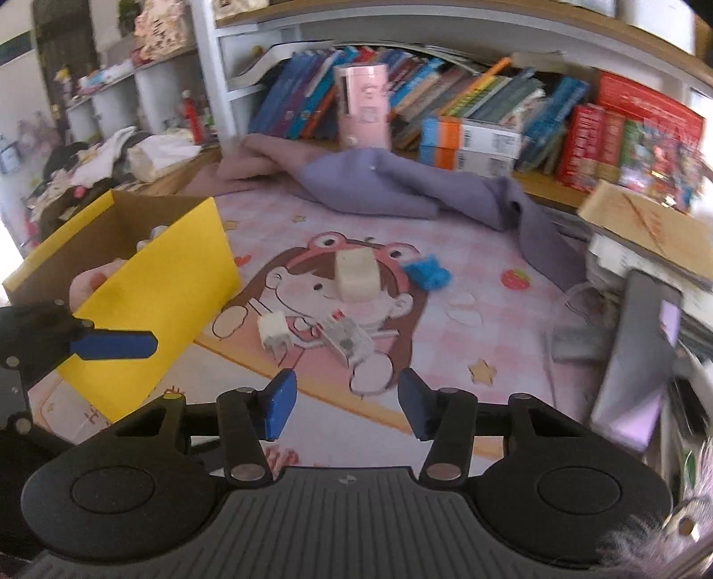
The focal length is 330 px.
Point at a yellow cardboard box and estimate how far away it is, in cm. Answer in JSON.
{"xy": [165, 294], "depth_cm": 27.1}
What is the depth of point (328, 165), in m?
0.444
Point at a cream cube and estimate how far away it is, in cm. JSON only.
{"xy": [357, 274], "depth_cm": 32.9}
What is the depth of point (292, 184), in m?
0.521
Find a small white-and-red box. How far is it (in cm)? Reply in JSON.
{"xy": [346, 341], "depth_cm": 28.8}
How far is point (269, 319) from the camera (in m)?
0.301
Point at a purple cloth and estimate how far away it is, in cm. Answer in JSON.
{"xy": [401, 187], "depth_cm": 43.8}
